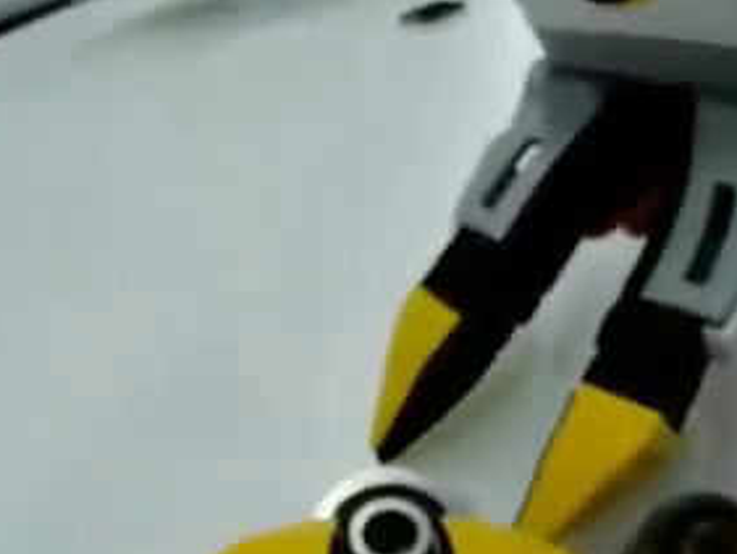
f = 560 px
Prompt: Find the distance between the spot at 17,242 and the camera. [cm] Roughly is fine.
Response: 26 centimeters

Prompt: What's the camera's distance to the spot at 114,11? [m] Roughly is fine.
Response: 0.83 meters

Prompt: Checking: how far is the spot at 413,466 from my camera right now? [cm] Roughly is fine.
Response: 16 centimeters

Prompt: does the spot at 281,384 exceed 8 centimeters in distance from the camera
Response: yes

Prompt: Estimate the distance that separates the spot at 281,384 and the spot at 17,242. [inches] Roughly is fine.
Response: 7 inches

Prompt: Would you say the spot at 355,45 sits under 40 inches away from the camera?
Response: yes

